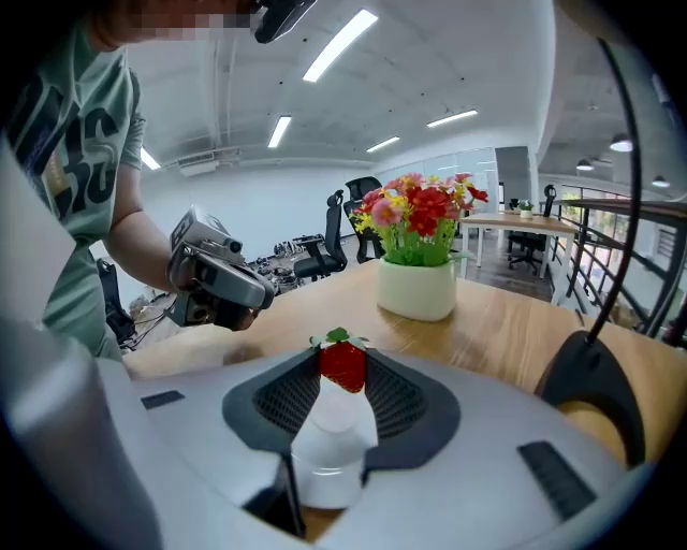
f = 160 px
proximity winner point [472, 239] vs point [301, 159]:
point [472, 239]
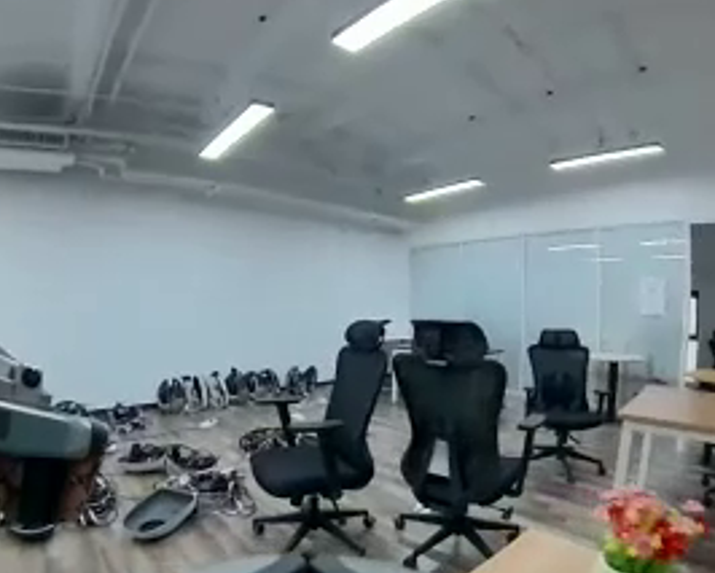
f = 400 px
proximity winner point [73, 181] vs point [194, 464]:
point [194, 464]
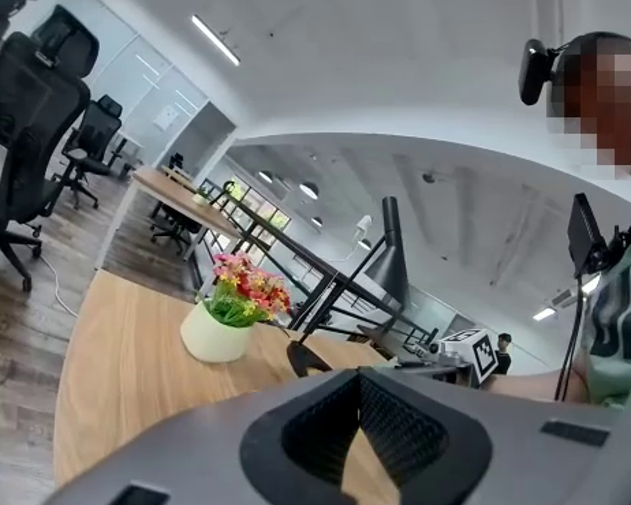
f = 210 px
proximity winner point [462, 98] vs point [209, 206]:
point [462, 98]
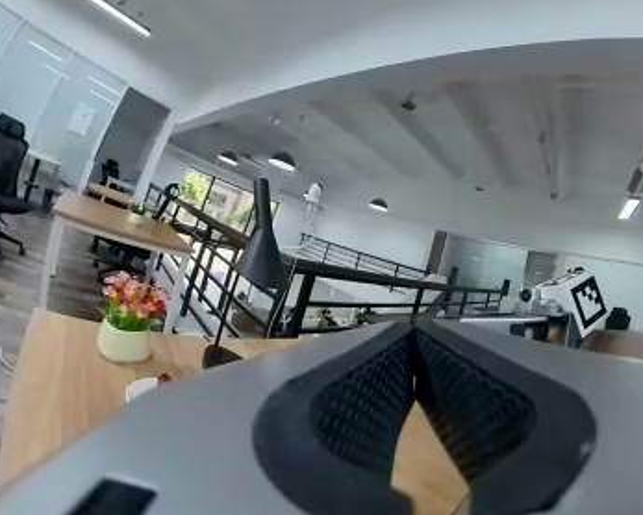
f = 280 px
proximity winner point [265, 204] vs point [243, 80]:
point [265, 204]
